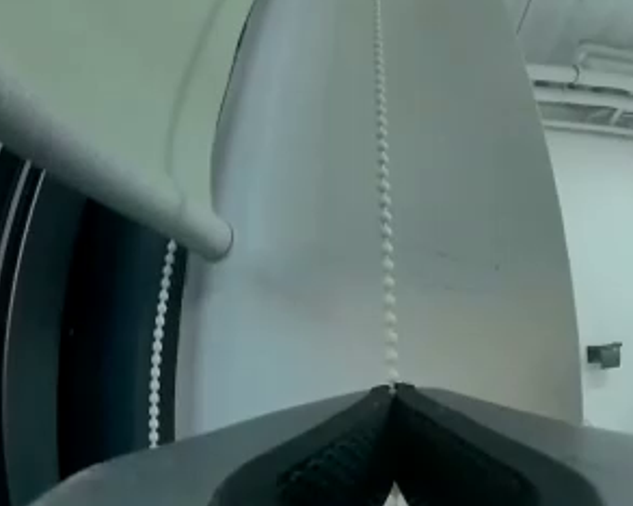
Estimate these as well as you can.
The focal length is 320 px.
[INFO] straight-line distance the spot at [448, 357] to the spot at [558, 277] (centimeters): 7.9
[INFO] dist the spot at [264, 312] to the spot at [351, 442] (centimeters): 11.1
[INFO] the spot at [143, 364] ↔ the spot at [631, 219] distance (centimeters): 237.6
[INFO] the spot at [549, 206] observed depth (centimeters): 16.2
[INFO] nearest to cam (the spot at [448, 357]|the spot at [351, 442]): spot at [351, 442]
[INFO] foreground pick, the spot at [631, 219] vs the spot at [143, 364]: spot at [143, 364]
